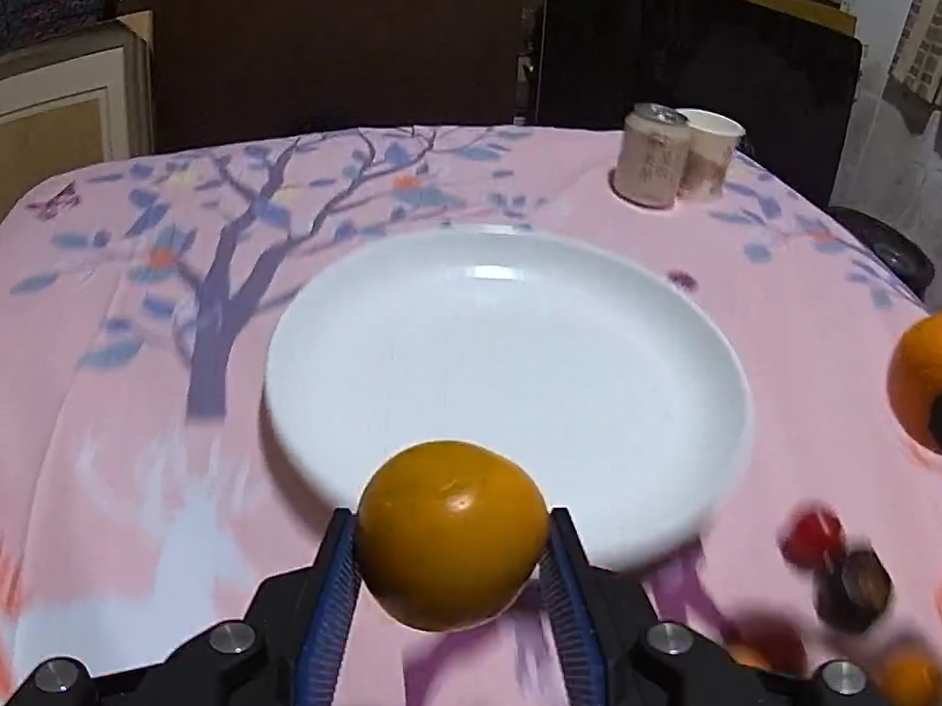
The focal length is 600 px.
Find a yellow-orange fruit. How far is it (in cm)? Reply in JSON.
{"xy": [453, 532], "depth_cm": 9.9}
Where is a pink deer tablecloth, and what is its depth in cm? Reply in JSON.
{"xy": [71, 440], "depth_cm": 27.4}
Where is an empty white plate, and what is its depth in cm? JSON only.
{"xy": [506, 363], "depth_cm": 34.5}
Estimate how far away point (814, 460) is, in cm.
30.8
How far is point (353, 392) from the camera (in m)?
0.32
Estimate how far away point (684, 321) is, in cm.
35.1
